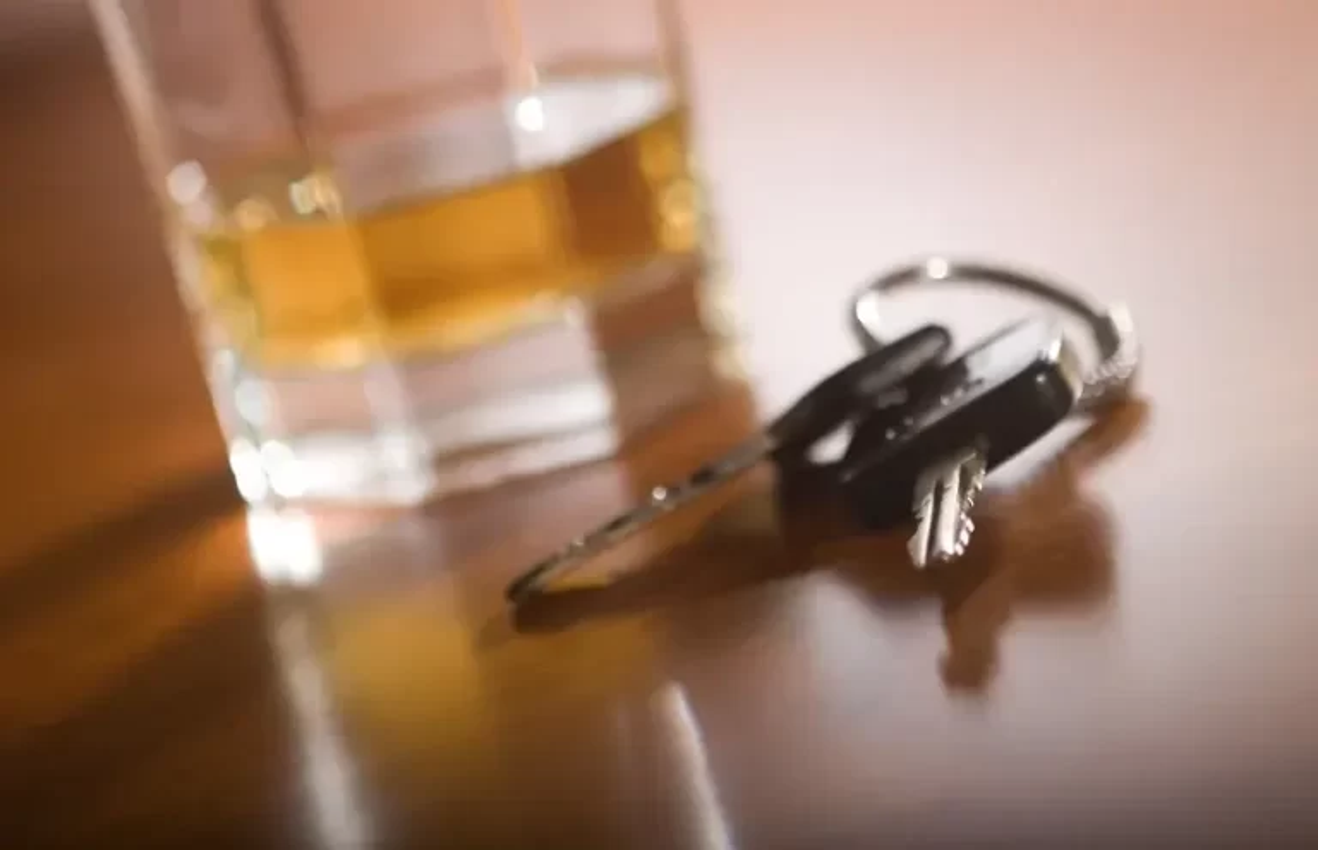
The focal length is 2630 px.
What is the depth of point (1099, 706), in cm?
27.9
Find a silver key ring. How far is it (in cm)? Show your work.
Location: (1064, 297)
Edge pixels: (872, 280), (1136, 352)
Span in the image = √((1136 - 872)² + (352 - 280)²) = 274 px
True span ≈ 3.7 cm
Depth = focal length · true span / span in the image = 2630 · 3.7 / 274 = 35.5 cm
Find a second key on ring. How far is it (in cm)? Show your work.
Location: (961, 437)
Edge pixels: (869, 526), (1064, 335)
Span in the image = √((1064 - 869)² + (526 - 335)²) = 273 px
True span ≈ 3.3 cm
Depth = focal length · true span / span in the image = 2630 · 3.3 / 273 = 31.8 cm
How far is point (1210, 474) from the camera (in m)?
0.31
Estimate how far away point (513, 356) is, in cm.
37.6
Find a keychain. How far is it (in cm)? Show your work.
Location: (913, 418)
Edge pixels: (507, 593), (1130, 325)
Span in the image = √((1130 - 507)² + (593 - 325)²) = 678 px
True span ≈ 8.4 cm
Depth = focal length · true span / span in the image = 2630 · 8.4 / 678 = 32.6 cm
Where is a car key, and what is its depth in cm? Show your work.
Location: (769, 442)
Edge pixels: (505, 593), (951, 339)
Span in the image = √((951 - 505)² + (593 - 339)²) = 513 px
True span ≈ 6.5 cm
Depth = focal length · true span / span in the image = 2630 · 6.5 / 513 = 33.3 cm
